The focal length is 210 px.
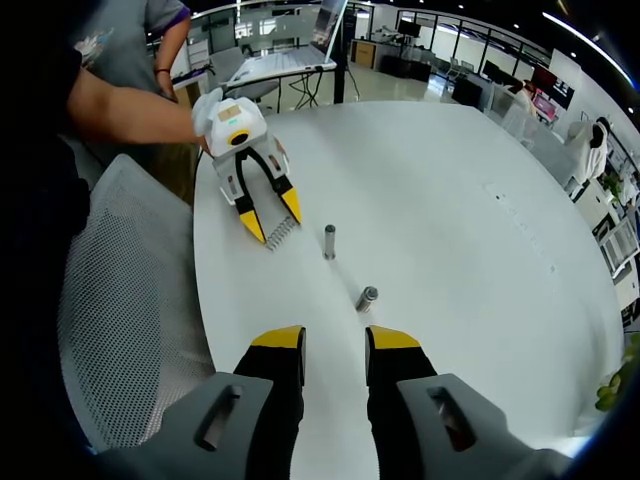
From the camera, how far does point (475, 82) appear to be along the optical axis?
265.8cm

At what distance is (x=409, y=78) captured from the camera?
3.62m

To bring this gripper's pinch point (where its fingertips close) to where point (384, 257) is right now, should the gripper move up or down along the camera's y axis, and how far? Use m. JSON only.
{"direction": "up", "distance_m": 0.032}

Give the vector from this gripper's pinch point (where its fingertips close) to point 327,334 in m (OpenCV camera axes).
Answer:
(-0.005, 0.048, 0.091)

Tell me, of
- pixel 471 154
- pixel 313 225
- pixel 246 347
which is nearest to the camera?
pixel 246 347

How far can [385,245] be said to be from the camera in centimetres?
28.4

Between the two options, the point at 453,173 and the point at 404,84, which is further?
the point at 404,84

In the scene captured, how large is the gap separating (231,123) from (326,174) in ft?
0.67

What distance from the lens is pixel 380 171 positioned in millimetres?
375

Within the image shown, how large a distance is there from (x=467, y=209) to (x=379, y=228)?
192mm

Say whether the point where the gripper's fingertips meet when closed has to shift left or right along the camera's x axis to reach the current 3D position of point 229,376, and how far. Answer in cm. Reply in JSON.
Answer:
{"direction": "left", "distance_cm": 3.9}

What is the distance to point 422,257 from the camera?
274mm

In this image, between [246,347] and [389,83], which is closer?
[246,347]

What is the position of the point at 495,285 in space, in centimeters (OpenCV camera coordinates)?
(25.8, 7.8, 24.5)

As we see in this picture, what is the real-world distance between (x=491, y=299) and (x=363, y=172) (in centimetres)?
30.7

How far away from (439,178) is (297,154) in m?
0.29

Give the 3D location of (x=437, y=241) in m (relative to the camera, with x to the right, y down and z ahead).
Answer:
(0.164, 0.009, 0.290)

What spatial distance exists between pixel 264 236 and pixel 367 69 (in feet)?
17.45

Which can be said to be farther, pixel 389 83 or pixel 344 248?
pixel 389 83

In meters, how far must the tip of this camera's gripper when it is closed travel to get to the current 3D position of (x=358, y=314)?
0.11

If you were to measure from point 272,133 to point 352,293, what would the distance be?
41.0 cm

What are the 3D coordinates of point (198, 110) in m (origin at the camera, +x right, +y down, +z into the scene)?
(-0.146, -0.141, 0.174)

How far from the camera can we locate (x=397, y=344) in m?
0.08

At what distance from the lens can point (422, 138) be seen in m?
0.47

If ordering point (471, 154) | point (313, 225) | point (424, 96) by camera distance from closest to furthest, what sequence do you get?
point (313, 225) < point (471, 154) < point (424, 96)

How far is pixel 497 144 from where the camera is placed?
20.78 inches

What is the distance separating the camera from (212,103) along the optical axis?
17.9 centimetres
